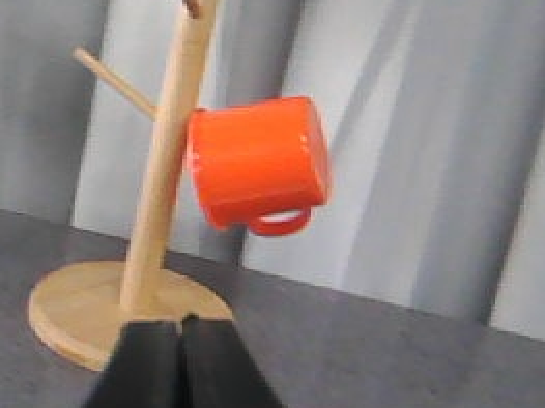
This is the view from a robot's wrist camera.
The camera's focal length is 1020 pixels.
Depth of pixel <129, 261> from the viewer (m)?
~0.628 meters.
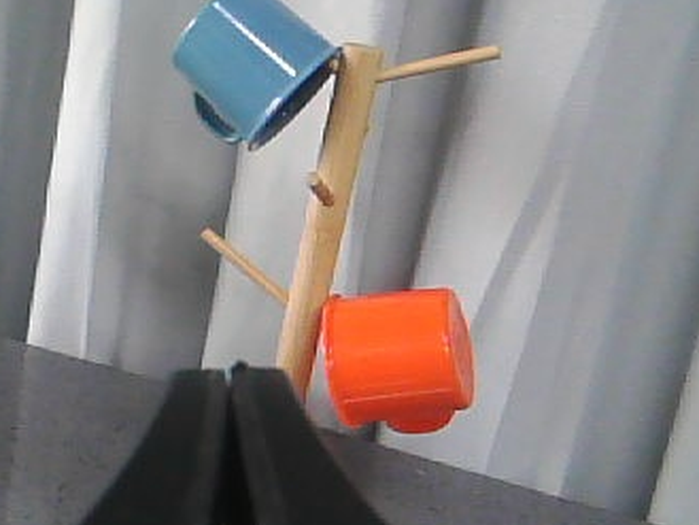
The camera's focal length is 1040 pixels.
Depth of pixel <476, 481> from the viewer (m)?
~0.731 meters.
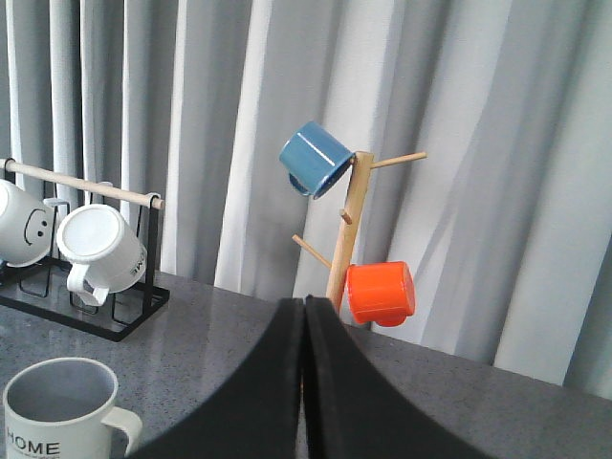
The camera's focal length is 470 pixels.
Depth of pixel <56, 267> from the viewer (m)?
~0.748 meters.
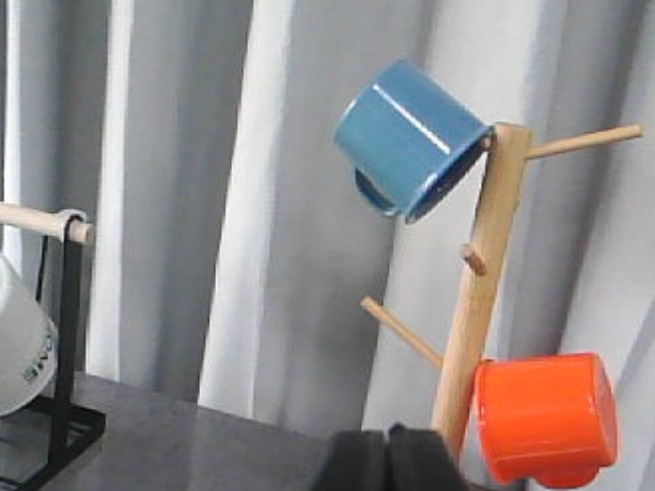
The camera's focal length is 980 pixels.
Depth of pixel <254, 326> from the viewer (m)?
~0.757 meters.
